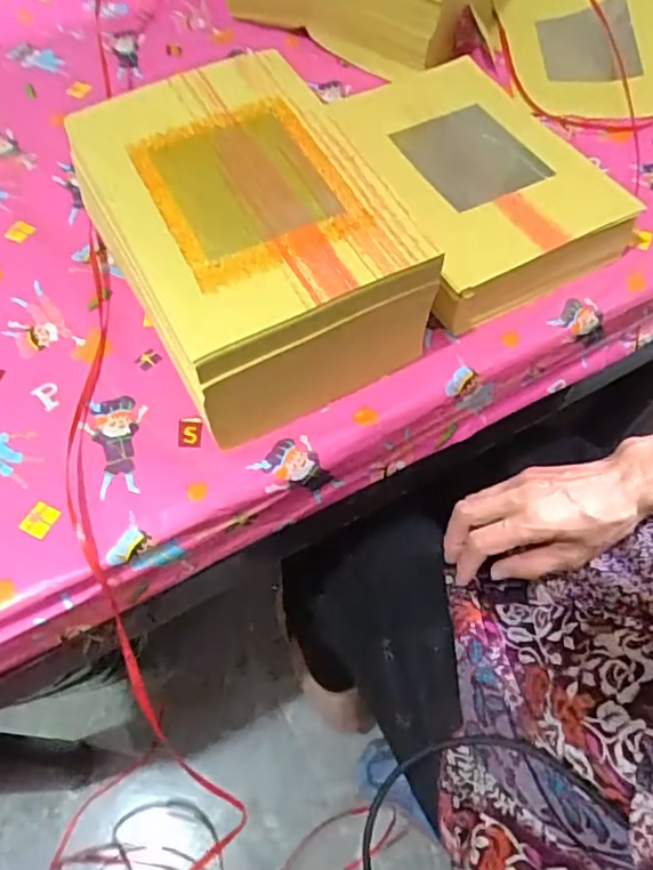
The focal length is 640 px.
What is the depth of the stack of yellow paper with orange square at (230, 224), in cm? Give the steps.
Edge pixels: (174, 75), (354, 391)
Real span ≈ 25.6 cm
Span in the image = √((354 − 174)² + (391 − 75)²) = 364 px
Distance from the camera = focal length × real span / span in the image = 640 × 25.6 / 364 = 45.0 cm
